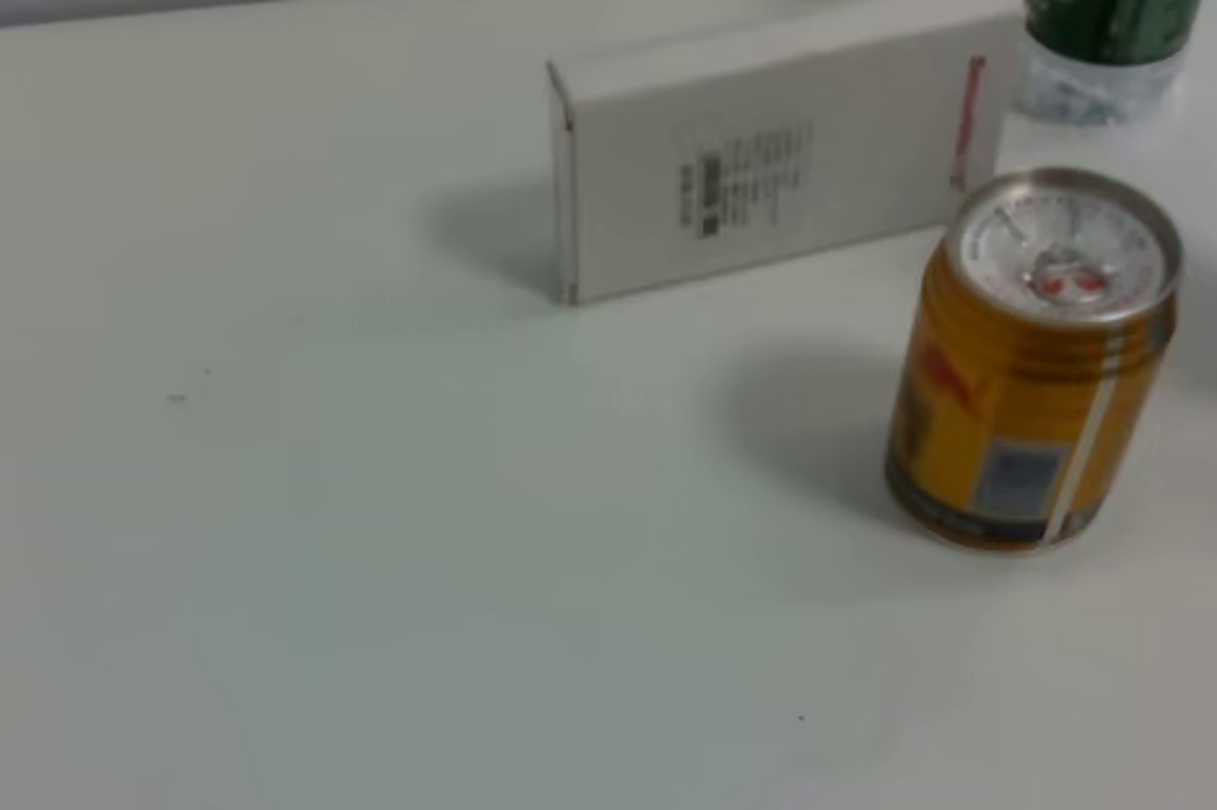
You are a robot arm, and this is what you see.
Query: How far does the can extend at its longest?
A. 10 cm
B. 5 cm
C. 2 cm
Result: A.
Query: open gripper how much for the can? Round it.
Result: 6 cm
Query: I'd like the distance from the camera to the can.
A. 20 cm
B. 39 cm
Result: B.
